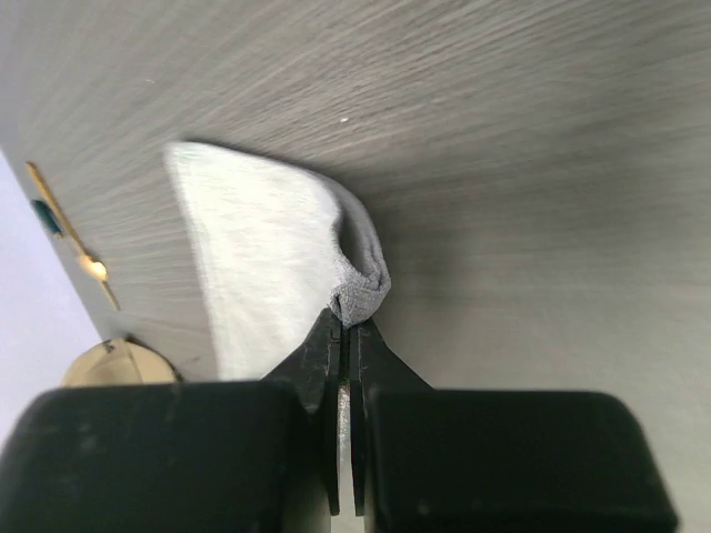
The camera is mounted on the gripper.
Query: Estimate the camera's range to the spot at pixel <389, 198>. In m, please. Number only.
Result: 0.203
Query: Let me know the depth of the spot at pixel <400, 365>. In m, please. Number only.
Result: 0.093
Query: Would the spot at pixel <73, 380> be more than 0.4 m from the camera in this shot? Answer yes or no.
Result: Yes
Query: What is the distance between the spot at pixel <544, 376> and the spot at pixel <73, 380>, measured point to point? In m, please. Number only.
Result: 0.610
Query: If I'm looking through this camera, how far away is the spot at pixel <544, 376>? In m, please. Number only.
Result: 0.189
